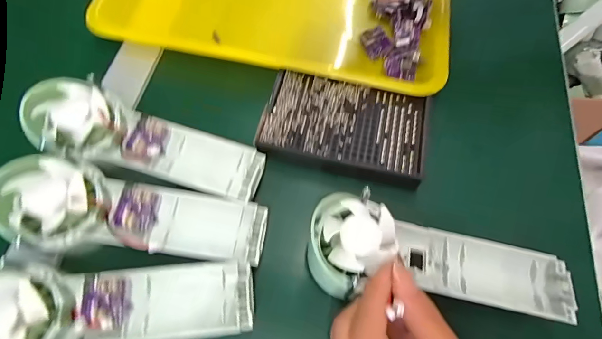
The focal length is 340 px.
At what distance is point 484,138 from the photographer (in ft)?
1.105

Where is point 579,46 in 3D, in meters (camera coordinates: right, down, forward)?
(0.619, -0.273, 0.746)

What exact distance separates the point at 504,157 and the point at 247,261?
0.266 metres

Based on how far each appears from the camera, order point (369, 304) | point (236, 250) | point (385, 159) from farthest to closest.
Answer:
point (385, 159), point (236, 250), point (369, 304)

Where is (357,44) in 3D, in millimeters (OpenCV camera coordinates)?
(58, -127, 343)

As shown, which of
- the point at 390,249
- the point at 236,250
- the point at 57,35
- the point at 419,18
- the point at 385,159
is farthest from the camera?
the point at 57,35

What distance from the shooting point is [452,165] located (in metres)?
0.345

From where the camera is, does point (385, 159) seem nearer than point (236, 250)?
No

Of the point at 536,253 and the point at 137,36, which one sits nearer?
the point at 536,253

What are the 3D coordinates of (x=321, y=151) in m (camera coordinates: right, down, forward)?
(0.017, -0.015, 0.278)

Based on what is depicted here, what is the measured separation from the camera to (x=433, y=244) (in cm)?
23.7

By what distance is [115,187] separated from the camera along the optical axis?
244mm

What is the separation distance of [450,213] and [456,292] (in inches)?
5.27

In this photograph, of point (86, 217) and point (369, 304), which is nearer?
point (369, 304)

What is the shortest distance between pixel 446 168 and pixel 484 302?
16.1 centimetres

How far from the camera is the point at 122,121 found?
269mm

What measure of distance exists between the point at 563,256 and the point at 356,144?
0.668 feet

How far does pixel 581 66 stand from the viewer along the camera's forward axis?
717 millimetres

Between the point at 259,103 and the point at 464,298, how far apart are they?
27.2 centimetres

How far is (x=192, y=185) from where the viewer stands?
0.248 m

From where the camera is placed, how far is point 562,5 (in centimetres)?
70.9

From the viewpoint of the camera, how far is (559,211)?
303 mm

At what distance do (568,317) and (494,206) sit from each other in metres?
0.127
